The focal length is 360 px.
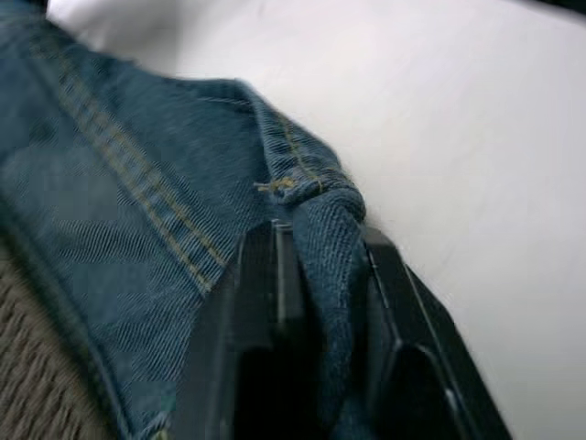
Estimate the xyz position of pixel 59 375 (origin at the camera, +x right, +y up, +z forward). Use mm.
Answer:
(-65, -44, 99)

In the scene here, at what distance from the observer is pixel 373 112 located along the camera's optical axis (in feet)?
0.432

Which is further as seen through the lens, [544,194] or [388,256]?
[544,194]

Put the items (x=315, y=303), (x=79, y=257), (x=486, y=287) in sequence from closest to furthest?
(x=315, y=303) → (x=486, y=287) → (x=79, y=257)

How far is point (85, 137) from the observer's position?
152 mm

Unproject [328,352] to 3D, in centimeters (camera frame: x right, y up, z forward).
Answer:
(0.6, -2.4, 6.4)

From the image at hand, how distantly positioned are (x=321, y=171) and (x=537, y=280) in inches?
2.39

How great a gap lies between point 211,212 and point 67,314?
0.184 ft

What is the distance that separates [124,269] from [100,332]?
20 millimetres

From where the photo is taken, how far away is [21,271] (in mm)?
123

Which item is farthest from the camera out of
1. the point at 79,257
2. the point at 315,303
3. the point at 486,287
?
the point at 79,257

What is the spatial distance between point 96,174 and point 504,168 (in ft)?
0.475

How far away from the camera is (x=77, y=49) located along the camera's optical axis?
0.186 meters

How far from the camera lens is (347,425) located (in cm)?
6.0

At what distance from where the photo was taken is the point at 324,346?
0.064m

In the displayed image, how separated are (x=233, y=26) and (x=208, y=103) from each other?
8.3cm

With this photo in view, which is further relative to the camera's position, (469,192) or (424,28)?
(424,28)

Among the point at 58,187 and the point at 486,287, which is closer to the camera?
the point at 486,287

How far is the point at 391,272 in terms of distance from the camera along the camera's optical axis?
66 millimetres

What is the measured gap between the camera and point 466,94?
12.6cm

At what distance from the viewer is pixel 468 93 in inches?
4.95

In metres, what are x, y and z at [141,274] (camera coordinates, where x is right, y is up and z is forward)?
(-0.047, -0.017, 0.113)

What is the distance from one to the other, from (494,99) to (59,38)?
0.209 metres
